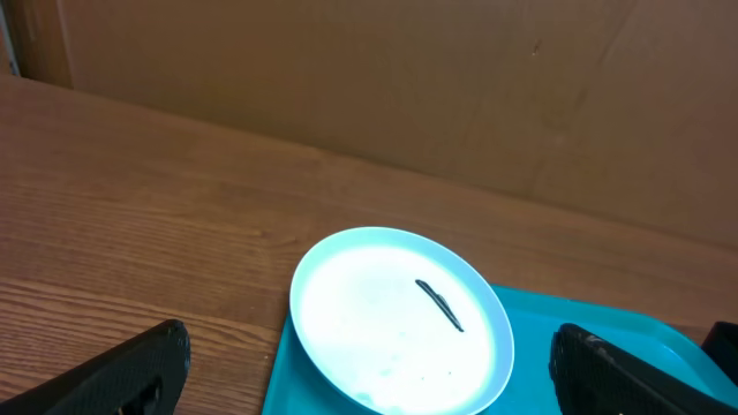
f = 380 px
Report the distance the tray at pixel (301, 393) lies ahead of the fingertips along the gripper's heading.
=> Estimated 9.8 centimeters.
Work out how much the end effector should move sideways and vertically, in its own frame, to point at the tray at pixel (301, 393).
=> You'd move 4.5 centimeters to the left and 14.7 centimeters down.
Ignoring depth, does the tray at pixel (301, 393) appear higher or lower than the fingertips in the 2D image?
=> In the 2D image, the tray at pixel (301, 393) appears lower than the fingertips.
